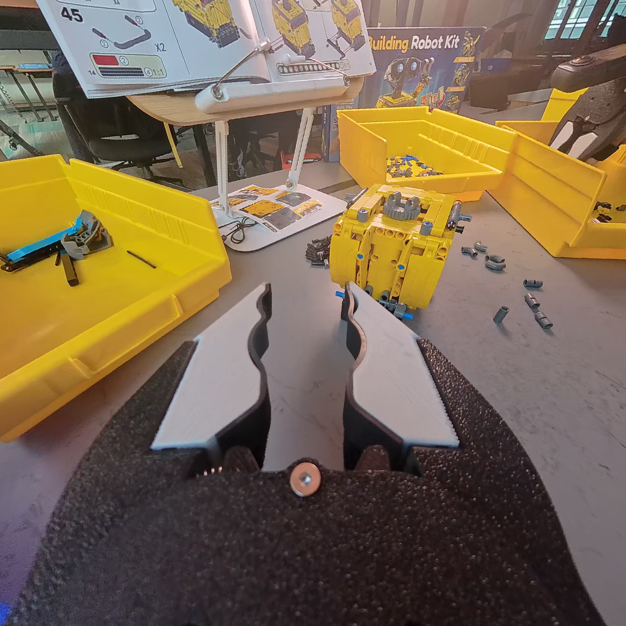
Looking through the camera, the point at [529, 66] is about 298.7cm away.
The range from the camera to the point at [427, 365] is 8.4cm.
Along the optical axis, the point at [44, 66] is offset behind the point at [374, 34] by 288.0cm.
Of the point at [241, 414] and the point at [536, 360], the one in front from the camera's view is the point at [241, 414].
The range from the camera to the point at [142, 61] is 22.2cm.
